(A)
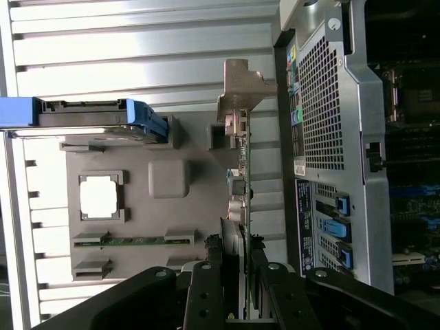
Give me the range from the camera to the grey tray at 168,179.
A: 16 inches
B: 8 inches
B: 8 inches
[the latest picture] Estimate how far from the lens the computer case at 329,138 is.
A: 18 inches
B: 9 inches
B: 9 inches
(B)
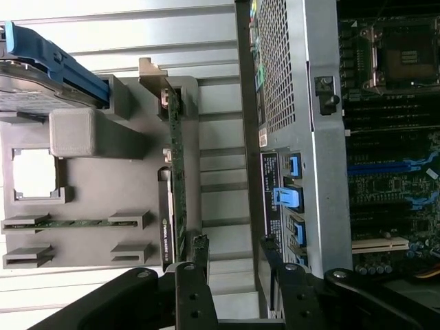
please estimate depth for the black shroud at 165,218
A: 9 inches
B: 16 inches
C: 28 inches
A: 9 inches
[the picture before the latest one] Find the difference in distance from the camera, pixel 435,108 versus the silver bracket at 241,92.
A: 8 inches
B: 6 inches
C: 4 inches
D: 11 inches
A: 8 inches
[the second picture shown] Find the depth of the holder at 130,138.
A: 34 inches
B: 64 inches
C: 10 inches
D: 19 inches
C: 10 inches
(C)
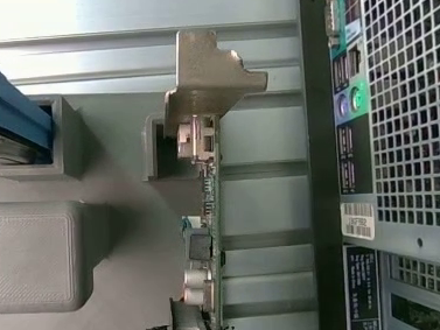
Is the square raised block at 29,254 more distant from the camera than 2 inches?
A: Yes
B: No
A: Yes
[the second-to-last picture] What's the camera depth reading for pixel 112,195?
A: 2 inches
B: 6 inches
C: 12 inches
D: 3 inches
C: 12 inches
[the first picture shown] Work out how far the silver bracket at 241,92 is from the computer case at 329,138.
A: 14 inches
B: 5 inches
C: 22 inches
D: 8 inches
B: 5 inches
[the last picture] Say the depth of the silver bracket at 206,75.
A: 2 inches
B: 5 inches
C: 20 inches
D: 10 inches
B: 5 inches
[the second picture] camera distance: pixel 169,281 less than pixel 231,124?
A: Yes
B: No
A: Yes
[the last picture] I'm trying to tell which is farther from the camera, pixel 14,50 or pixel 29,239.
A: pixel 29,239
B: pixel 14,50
B: pixel 14,50
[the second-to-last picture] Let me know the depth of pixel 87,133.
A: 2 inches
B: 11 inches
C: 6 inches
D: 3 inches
C: 6 inches
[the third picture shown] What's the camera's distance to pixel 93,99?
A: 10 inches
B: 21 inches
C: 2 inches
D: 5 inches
A: 10 inches
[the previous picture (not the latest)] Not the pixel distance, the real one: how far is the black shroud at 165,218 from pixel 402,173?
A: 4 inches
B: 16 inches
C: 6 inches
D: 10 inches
D: 10 inches
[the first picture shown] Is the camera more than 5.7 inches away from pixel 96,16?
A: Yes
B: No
A: Yes
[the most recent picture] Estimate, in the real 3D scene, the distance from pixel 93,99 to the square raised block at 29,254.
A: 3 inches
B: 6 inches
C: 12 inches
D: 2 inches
B: 6 inches
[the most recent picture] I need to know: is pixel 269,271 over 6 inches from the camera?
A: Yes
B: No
A: Yes
